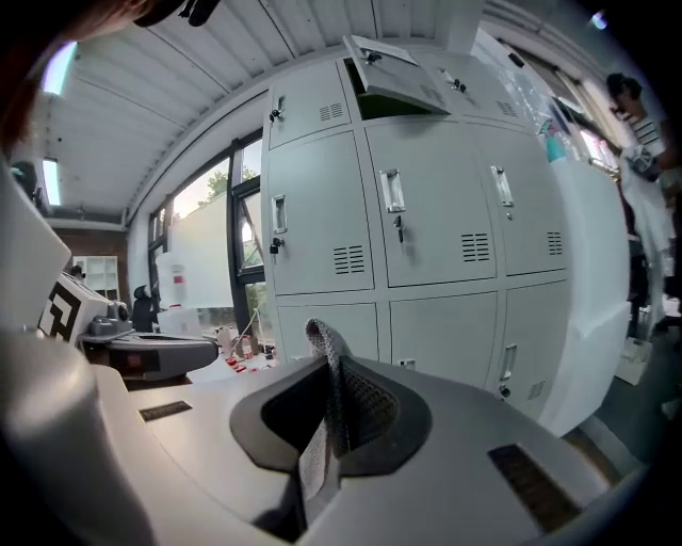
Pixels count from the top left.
Input: Does the cloth @ column 336, row 375 or the point at column 435, row 273 sit farther from the camera?
Output: The point at column 435, row 273 is the more distant one.
Input: depth of the lockers @ column 426, row 219
Use centimetres. Round it.
Output: The lockers @ column 426, row 219 sits about 32 cm away.
Input: Compared with the point at column 302, row 181, is the point at column 253, row 317 farther from the camera? Write 1 for yes and 0 for no.
Output: 1
Input: Which of these two is further from the camera: the point at column 197, row 302, the point at column 436, row 311?
Output: Farther: the point at column 197, row 302
Input: From the camera's point of view, is the point at column 230, row 238 more than 61 cm away? Write 1 for yes and 0 for no.
Output: 1
Input: The cloth @ column 336, row 375 to the lockers @ column 426, row 219, how far? Use centimetres. Round it.
Output: It comes to 35 cm.
